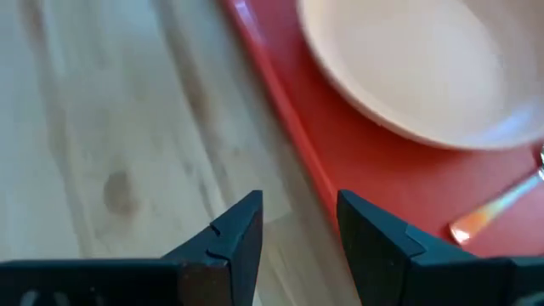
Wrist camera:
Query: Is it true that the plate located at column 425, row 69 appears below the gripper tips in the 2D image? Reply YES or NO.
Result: NO.
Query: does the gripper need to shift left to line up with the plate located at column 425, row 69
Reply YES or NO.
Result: NO.
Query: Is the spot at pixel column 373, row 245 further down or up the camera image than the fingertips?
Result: The spot at pixel column 373, row 245 is further down in the camera image.
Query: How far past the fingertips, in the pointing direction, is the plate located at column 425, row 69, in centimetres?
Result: Close to 17.2 centimetres.
